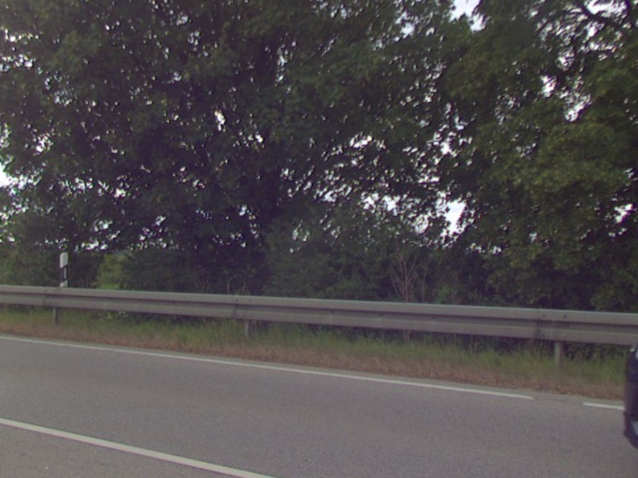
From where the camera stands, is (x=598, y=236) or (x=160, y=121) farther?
(x=160, y=121)

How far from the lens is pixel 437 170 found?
1869 cm

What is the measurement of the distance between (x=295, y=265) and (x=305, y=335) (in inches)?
56.6

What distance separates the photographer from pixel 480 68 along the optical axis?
46.9 ft

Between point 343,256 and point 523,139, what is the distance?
3.25 meters

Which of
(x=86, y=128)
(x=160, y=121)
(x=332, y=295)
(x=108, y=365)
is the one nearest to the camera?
(x=108, y=365)

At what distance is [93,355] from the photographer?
1052cm

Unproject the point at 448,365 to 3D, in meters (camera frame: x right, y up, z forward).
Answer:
(1.34, -1.31, 9.18)

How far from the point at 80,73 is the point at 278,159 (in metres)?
3.76

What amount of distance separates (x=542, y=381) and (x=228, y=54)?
7.62 metres

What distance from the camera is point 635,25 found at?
13110 mm

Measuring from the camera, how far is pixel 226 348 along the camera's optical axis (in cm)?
1069

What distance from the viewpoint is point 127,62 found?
46.2 feet

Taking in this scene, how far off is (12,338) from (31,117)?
4.79 meters

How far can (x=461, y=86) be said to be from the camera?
45.9ft

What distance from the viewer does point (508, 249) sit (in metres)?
14.1

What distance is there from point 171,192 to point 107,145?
6.92 ft

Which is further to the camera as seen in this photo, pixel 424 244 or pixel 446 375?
pixel 424 244

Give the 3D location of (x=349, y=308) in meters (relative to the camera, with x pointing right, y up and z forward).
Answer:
(0.33, -0.82, 10.19)

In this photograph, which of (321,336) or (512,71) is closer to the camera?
(321,336)

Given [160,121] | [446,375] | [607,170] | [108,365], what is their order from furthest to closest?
[160,121] → [607,170] → [108,365] → [446,375]

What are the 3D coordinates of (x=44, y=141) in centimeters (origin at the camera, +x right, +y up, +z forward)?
(-559, 194, 1640)

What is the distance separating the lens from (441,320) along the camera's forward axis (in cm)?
961
